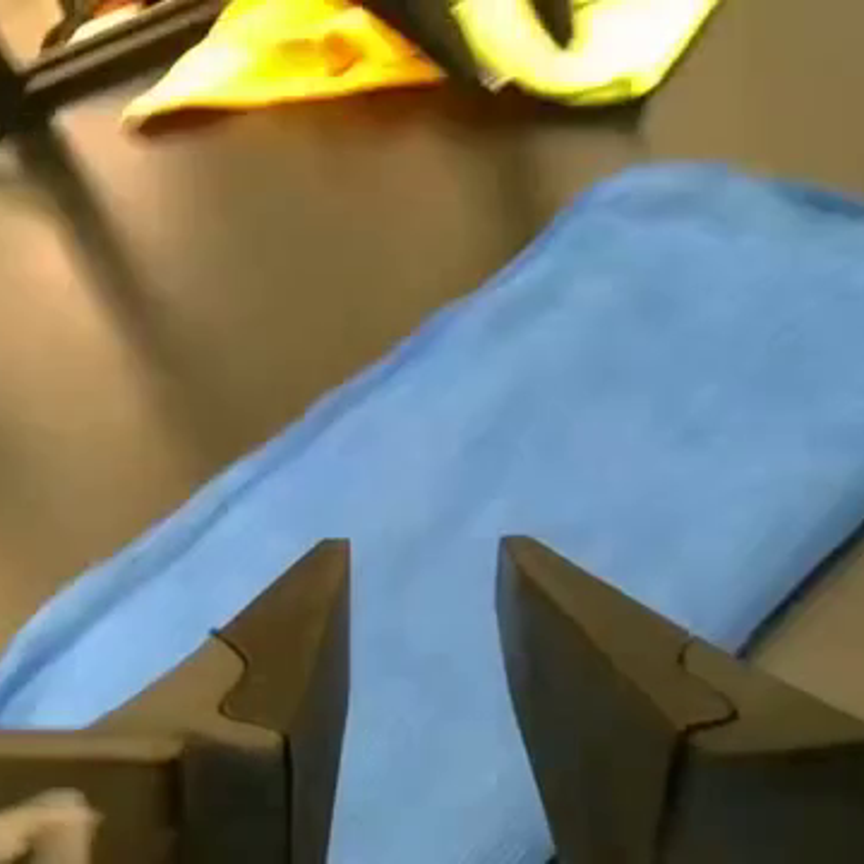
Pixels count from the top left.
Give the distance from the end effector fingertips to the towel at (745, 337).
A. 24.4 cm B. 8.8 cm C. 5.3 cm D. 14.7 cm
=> D
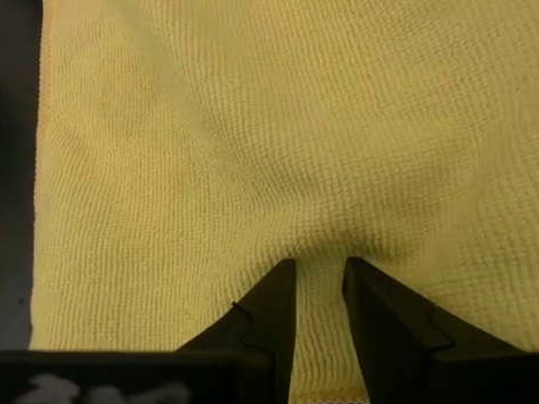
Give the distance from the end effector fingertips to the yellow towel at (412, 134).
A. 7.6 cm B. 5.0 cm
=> B
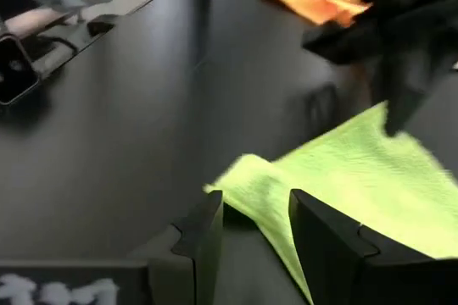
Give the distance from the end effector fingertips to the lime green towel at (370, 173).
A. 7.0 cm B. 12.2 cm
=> B
